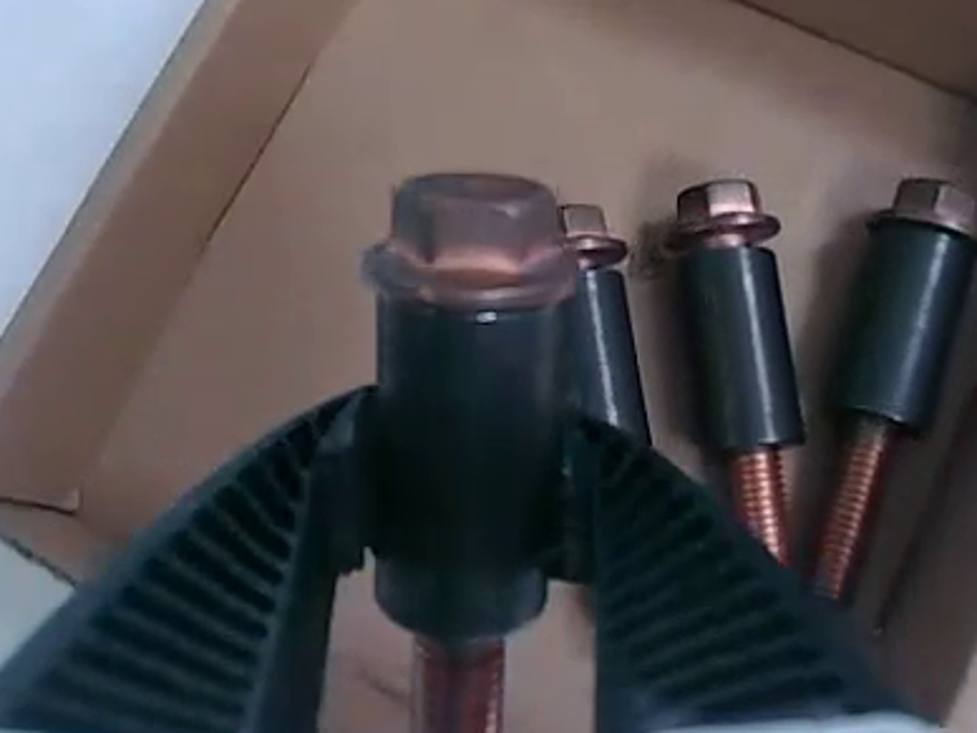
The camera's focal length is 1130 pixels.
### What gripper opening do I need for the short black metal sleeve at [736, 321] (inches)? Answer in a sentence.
From the image, the width of the short black metal sleeve at [736, 321] is estimated at 0.7 in.

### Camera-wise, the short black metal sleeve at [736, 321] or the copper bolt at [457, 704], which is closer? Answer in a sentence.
Comparing how far the short black metal sleeve at [736, 321] and the copper bolt at [457, 704] are from the camera, the nearer is the copper bolt.

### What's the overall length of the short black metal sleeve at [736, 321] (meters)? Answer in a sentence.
The actual length of the short black metal sleeve at [736, 321] is close to 0.038 m.

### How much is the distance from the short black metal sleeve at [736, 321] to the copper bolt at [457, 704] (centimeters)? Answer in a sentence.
The actual distance between the short black metal sleeve at [736, 321] and the copper bolt at [457, 704] is close to 10.5 cm.

